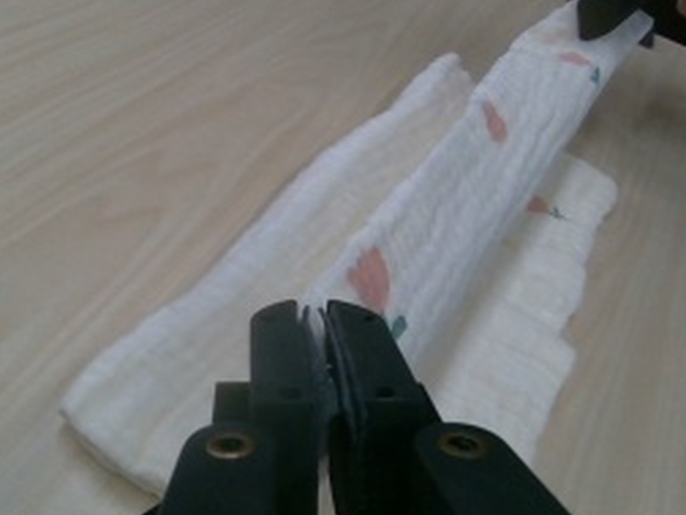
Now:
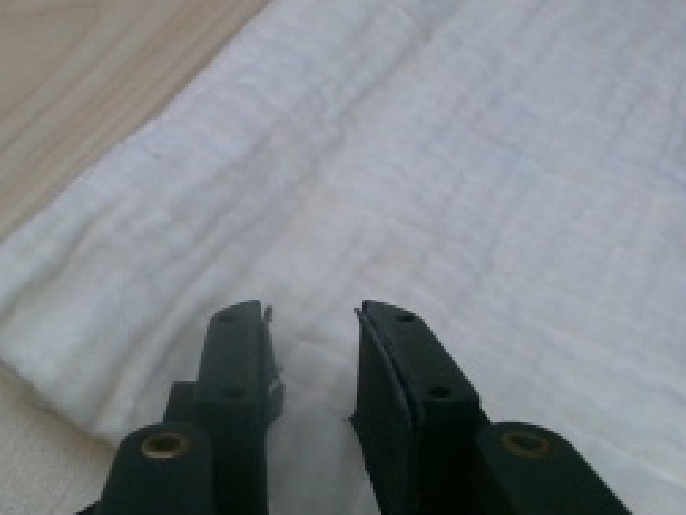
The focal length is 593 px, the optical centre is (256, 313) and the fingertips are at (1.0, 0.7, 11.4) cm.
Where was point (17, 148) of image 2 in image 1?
[106, 311]
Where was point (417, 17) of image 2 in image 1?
[361, 198]
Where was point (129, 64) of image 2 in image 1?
[178, 250]
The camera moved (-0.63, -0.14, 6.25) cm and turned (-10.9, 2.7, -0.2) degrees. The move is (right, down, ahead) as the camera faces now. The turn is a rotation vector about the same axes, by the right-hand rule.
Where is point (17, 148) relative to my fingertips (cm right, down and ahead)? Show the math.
Same point in image 1: (106, 311)
Lens distortion: small
Without the rotation = (106, 311) rotated by (10.9, -2.7, 0.2) degrees = (73, 195)
Shift in x = 73 − 17 = 56 px
Pixels from centre = 73 − 256 = -183 px
Depth = (focal length × move right − pixels from centre × move ahead) ÷ shift = (593 × (-0.63) − (-183) × 6.25) ÷ 56 = (-373.59 − (-1143.75)) ÷ 56 = 770.16 ÷ 56 = 13.8 cm
Right of the camera = (x − centre x) × depth ÷ focal length = (17 − 256) × 13.8 ÷ 593 = -5.6 cm
Down from the camera = (y − centre y) × depth ÷ focal length = (148 − 313) × 13.8 ÷ 593 = -3.8 cm
From the fingertips = (right, down, depth) − fingertips = (-5.6, -3.8, 13.8) − (1.0, 0.7, 11.4) = (-6.6, -4.5, 2.4) cm
Between the fingers? no
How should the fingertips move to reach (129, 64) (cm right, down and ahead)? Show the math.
Same point in image 1: (178, 250)
Lens distortion: small
Without the rotation = (178, 250) rotated by (10.9, -2.7, 0.2) degrees = (146, 131)
Shift in y = 131 − 64 = 67 px
Pixels from centre = 131 − 313 = -182 px
Depth = (focal length × move down − pixels from centre × move ahead) ÷ shift = (593 × (-0.14) − (-182) × 6.25) ÷ 67 = (-83.02 − (-1137.5)) ÷ 67 = 1054.48 ÷ 67 = 15.7 cm
Right of the camera = (x − centre x) × depth ÷ focal length = (129 − 256) × 15.7 ÷ 593 = -3.4 cm
Down from the camera = (y − centre y) × depth ÷ focal length = (64 − 313) × 15.7 ÷ 593 = -6.6 cm
From the fingertips = (right, down, depth) − fingertips = (-3.4, -6.6, 15.7) − (1.0, 0.7, 11.4) = (-4.4, -7.3, 4.3) cm
Between the fingers? no
